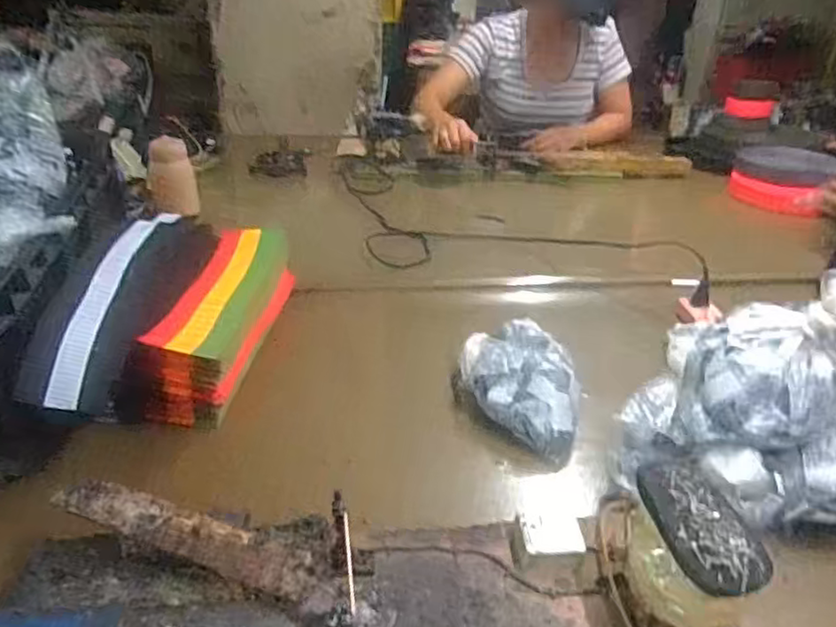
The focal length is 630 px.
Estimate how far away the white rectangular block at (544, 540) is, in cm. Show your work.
Edges: (510, 546), (586, 546)
Real size: about 6.0 cm
Size in pixels = 586 - 510 = 76 px
Distance = focal length * real size / size in pixels = 630 * 6.0 / 76 = 49.7 cm
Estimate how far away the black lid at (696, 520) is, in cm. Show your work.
Edges: (648, 462), (750, 594)
Real size: about 11.0 cm
Size in pixels = sqrt((750 - 648)^2 + (594 - 462)^2) = 167 px
Distance = focal length * real size / size in pixels = 630 * 11.0 / 167 = 41.5 cm
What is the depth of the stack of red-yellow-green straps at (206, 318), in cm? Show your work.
Edges: (264, 228), (154, 422)
Real size: about 26.8 cm
Size in pixels = sqrt((264 - 154)^2 + (422 - 228)^2) = 223 px
Distance = focal length * real size / size in pixels = 630 * 26.8 / 223 = 75.7 cm
